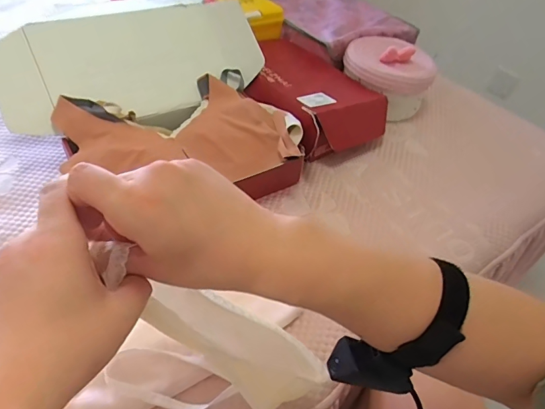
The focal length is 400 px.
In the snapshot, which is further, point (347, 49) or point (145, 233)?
point (347, 49)

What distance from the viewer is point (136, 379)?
0.439 metres

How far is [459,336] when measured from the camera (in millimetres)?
270

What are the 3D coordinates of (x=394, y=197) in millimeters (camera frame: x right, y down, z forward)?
(220, -13, 718)

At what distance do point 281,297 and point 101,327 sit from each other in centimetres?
11.1

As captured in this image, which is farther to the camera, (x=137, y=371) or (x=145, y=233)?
(x=137, y=371)

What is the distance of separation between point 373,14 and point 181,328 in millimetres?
960

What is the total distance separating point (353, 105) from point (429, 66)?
10.48 inches

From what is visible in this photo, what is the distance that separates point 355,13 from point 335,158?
1.583 feet

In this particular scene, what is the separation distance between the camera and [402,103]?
0.876 metres

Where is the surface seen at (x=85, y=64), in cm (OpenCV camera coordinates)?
(-33.3, -24.8, 70.7)

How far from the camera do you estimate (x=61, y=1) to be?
1.233 meters

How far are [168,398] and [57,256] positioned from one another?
0.277m

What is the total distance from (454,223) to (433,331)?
17.32 inches

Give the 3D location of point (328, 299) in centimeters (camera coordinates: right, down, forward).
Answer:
(3.6, 6.2, 26.0)

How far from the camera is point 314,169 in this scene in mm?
767

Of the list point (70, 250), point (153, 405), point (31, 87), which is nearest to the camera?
point (70, 250)

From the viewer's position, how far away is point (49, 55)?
682 millimetres

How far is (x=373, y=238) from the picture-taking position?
64.1 cm

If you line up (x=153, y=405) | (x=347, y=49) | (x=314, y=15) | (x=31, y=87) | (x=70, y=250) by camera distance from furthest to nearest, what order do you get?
(x=314, y=15) > (x=347, y=49) > (x=31, y=87) > (x=153, y=405) > (x=70, y=250)

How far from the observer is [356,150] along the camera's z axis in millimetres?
814

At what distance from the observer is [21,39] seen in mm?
664
